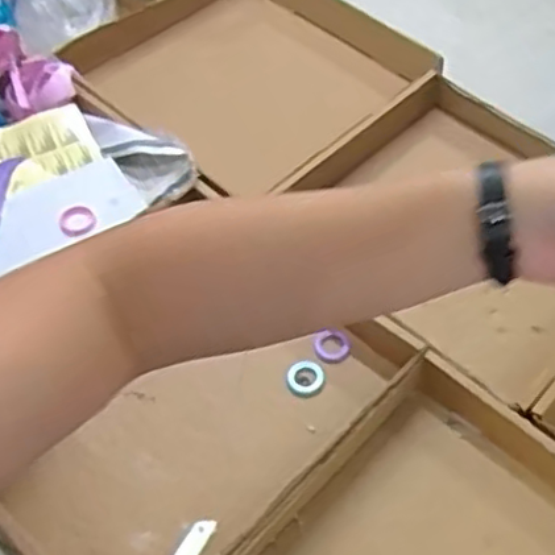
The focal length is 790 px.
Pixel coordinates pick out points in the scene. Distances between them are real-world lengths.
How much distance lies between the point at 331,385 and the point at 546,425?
218mm

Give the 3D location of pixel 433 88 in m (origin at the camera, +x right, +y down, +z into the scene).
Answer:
(0.209, -0.254, 1.036)

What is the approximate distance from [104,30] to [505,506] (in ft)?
2.67

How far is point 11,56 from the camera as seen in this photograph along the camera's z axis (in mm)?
1060

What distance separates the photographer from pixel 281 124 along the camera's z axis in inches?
46.75

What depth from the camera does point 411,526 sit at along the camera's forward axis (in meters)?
0.74

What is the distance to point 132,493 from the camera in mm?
778

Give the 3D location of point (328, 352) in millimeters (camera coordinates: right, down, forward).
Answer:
(56, 79, 845)

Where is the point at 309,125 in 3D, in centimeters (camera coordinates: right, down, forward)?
(4.8, -22.5, 116.6)

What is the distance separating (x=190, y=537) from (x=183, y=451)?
88mm

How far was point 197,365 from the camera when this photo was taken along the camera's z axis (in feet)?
2.78

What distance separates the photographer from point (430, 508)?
748 mm

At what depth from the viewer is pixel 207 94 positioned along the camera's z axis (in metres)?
1.17

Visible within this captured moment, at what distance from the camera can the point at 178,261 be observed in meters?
0.37

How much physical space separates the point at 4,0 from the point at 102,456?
727 mm

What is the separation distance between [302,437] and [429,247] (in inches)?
18.52

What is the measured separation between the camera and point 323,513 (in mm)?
757

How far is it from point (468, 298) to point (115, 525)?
441 mm
